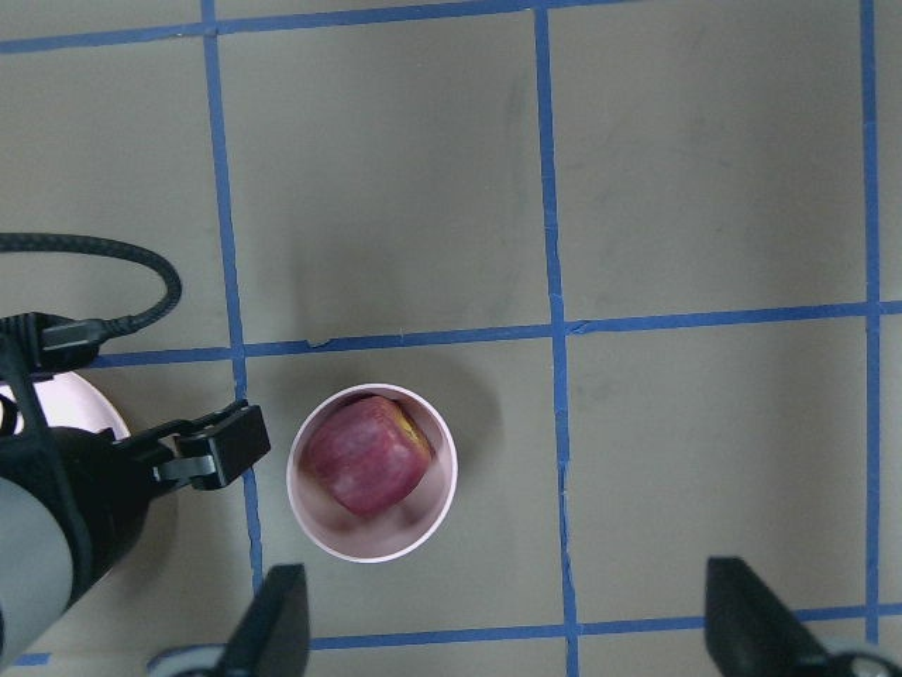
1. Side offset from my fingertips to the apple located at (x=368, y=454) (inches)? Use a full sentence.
Lining my fingers up with the apple located at (x=368, y=454) takes a sideways move of 3 in to the left.
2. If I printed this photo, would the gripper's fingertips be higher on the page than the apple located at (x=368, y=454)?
No.
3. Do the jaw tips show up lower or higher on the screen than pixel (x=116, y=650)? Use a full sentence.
In the 2D image, the jaw tips appear higher than pixel (x=116, y=650).
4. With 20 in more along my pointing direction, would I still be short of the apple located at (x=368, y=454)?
No
